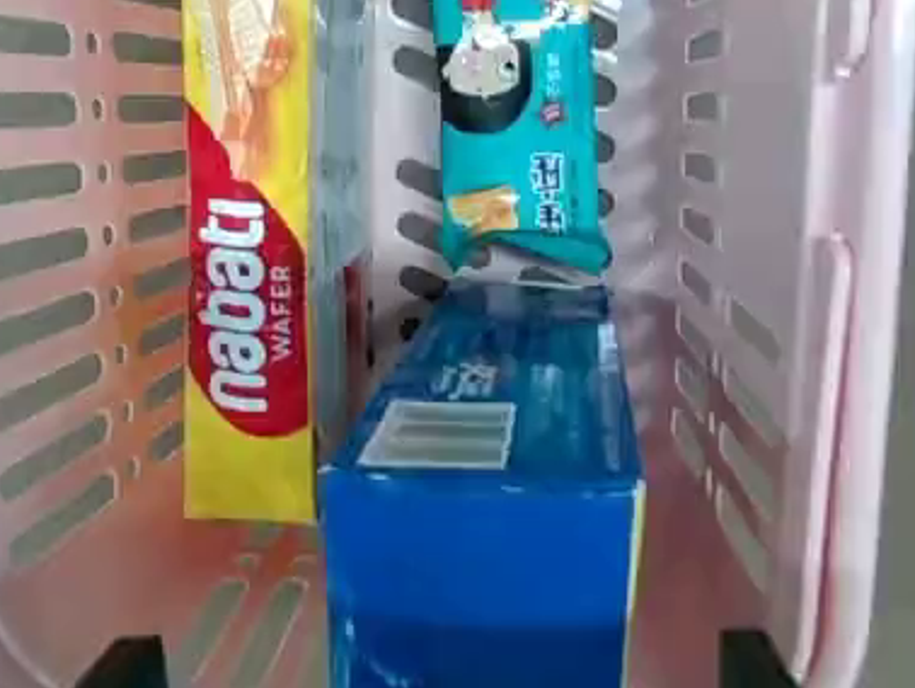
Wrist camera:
[request] With the white label at column 439, row 434 as the fixed target, is the small teal packet at column 516, row 61 moved down or up in the image?
[reply] Down
[request] Looking at the small teal packet at column 516, row 61, would the white label at column 439, row 434 have to come closer to the camera or go farther from it to end up there?
[reply] Farther
[request] Hey, can you tell whether the gripper is left or right of the small teal packet at column 516, row 61 in this picture?
[reply] Left
